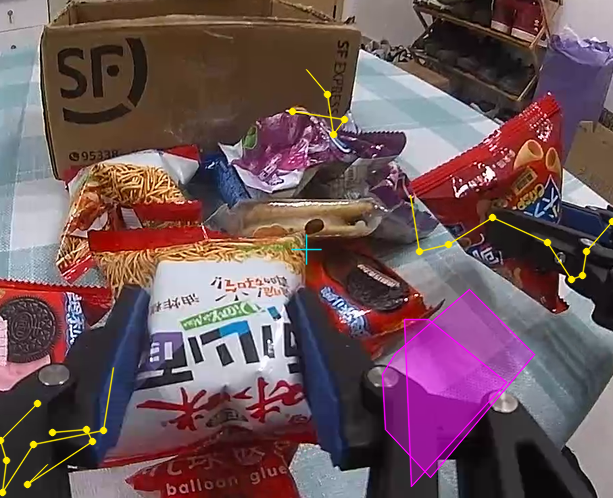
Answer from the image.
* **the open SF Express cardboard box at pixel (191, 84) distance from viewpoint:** 25.7 cm
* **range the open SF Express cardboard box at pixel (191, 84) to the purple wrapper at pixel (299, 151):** 10.1 cm
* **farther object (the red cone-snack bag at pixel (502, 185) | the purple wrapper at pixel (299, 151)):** the purple wrapper
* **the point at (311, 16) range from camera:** 32.0 cm
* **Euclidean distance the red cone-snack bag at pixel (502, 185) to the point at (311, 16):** 23.4 cm
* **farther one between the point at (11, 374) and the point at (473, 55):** the point at (473, 55)
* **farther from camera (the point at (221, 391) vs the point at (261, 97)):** the point at (261, 97)
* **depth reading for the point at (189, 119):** 27.4 cm
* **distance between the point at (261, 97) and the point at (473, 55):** 202.0 cm
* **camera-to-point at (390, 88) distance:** 53.2 cm
